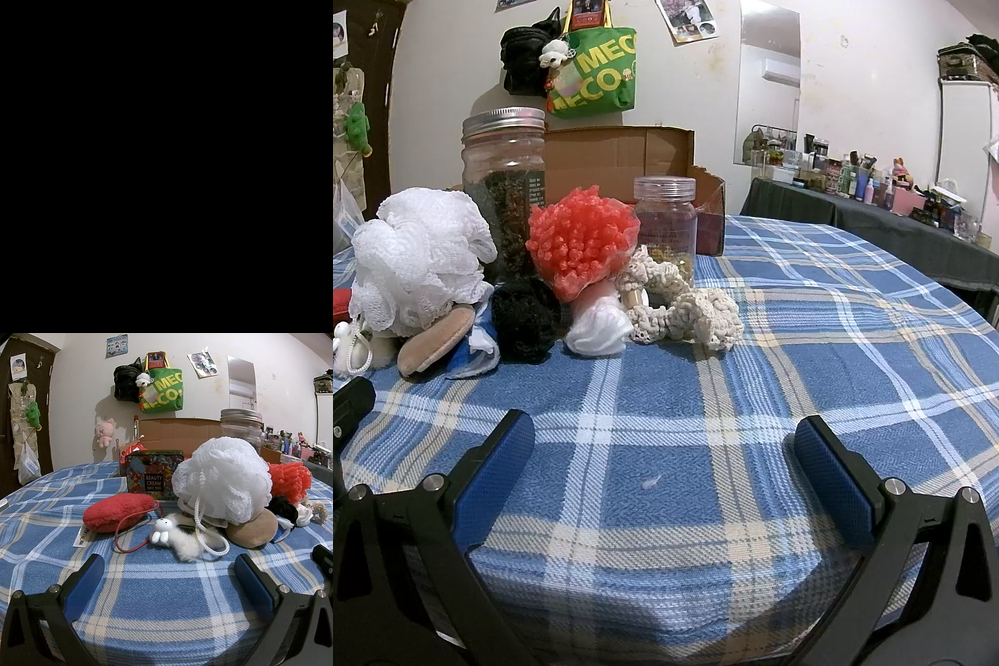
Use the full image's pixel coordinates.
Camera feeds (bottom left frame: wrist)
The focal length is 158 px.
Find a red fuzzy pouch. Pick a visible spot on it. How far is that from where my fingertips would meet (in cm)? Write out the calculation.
Where the fingertips would meet: at (168, 551), depth ~ 13.1 cm
Red fuzzy pouch: at (117, 512), depth ~ 12.7 cm
Forward = object depth - fingertip depth = 12.7 - 13.1 = -0.4 cm
Right of the fingertips ~ -4.3 cm
Down from the fingertips ~ -3.3 cm
Straight-line distance = sqrt(forward**2 + right**2 + down**2) = sqrt((-0.4)**2 + (-4.3)**2 + (-3.3)**2) = 5.4 cm
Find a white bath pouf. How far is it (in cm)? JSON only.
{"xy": [223, 479], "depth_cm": 10.9}
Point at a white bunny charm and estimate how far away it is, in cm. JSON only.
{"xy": [161, 533], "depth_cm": 12.4}
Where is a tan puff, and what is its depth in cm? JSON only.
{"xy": [253, 527], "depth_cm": 12.7}
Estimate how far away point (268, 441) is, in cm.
105.3
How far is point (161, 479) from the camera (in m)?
0.179
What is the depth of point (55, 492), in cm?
24.9
